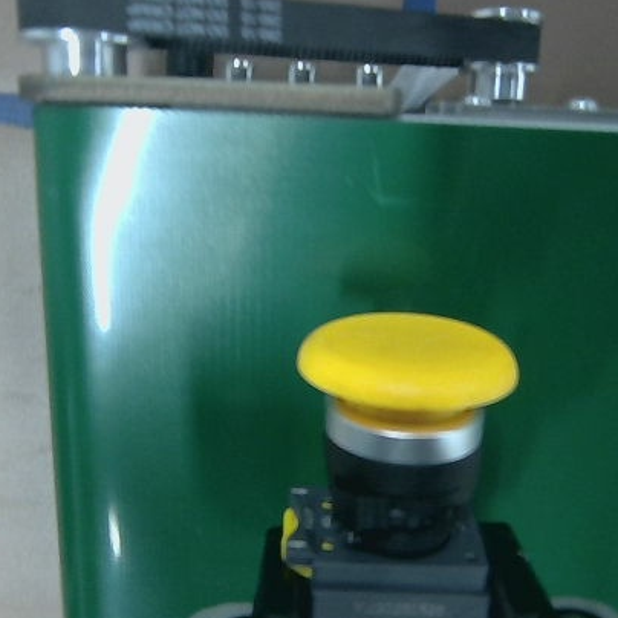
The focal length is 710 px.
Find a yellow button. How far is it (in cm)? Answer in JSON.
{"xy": [396, 363], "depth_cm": 12.4}
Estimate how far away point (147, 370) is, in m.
0.164
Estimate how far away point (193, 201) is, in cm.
15.5
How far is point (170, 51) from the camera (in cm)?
16.0
